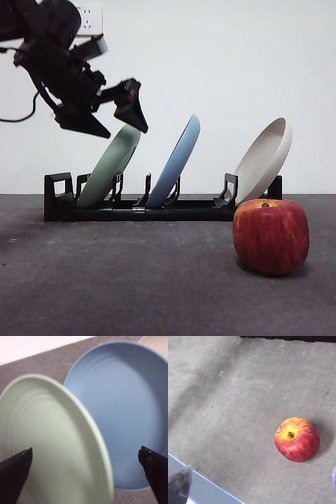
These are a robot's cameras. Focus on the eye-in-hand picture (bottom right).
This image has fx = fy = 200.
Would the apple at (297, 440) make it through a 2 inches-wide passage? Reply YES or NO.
NO

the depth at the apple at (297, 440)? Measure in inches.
roughly 12 inches

